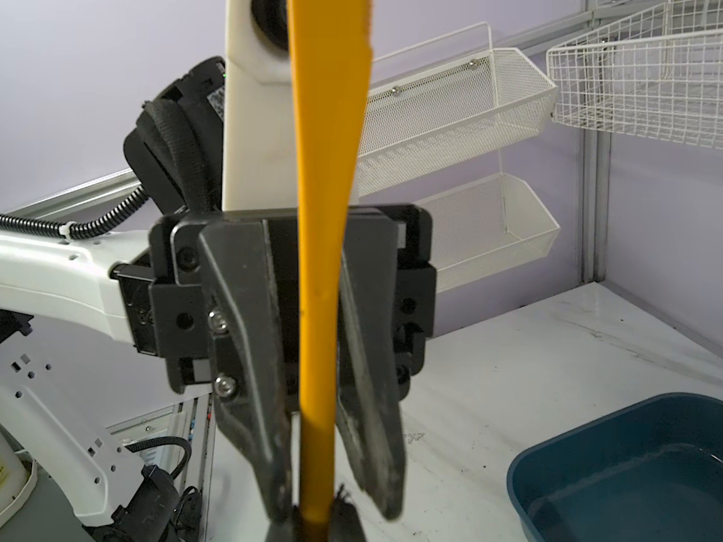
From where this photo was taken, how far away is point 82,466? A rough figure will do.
~38 cm
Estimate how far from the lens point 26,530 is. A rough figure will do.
~58 cm
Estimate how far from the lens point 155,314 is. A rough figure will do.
~14 cm
